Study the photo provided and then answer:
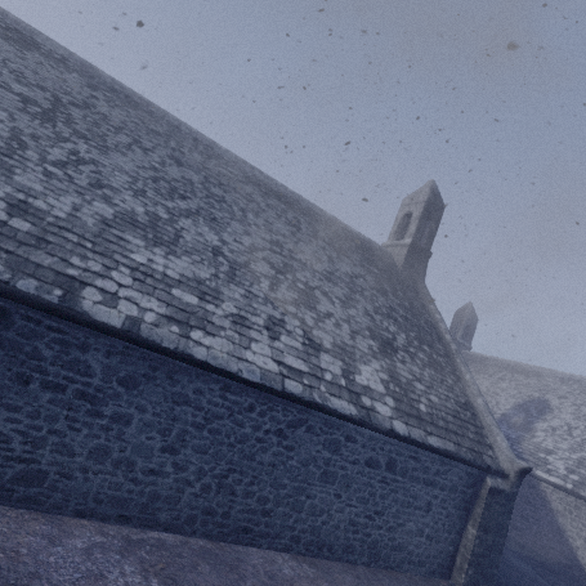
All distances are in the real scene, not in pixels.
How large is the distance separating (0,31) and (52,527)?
39.2 ft

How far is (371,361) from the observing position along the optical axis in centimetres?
1086

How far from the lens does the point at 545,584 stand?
13748 mm

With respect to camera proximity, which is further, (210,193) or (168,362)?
(210,193)

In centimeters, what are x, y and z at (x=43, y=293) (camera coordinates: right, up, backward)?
(-374, 3, -649)

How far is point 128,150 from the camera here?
413 inches

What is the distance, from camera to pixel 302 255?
12311mm

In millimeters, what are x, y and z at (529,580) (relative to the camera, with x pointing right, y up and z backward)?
(7591, -9078, -13480)

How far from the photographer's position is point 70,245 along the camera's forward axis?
291 inches

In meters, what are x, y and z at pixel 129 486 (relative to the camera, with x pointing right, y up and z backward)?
(-2.67, -3.15, -7.30)

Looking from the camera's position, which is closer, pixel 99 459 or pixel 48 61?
pixel 99 459

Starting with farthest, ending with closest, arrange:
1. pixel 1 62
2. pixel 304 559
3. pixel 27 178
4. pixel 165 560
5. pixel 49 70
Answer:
1. pixel 49 70
2. pixel 1 62
3. pixel 304 559
4. pixel 27 178
5. pixel 165 560

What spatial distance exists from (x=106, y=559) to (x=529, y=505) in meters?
19.1

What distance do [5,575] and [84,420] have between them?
2.06 meters

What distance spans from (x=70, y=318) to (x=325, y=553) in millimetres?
6928

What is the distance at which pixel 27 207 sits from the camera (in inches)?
290

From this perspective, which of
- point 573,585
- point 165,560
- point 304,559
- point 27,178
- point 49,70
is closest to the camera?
point 165,560

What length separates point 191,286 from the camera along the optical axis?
8556mm

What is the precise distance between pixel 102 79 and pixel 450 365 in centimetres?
1412

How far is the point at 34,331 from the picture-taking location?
6563 mm

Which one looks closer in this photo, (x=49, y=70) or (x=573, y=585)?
(x=49, y=70)

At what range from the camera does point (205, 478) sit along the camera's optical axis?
7.85 metres

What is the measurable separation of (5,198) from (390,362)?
30.7 ft
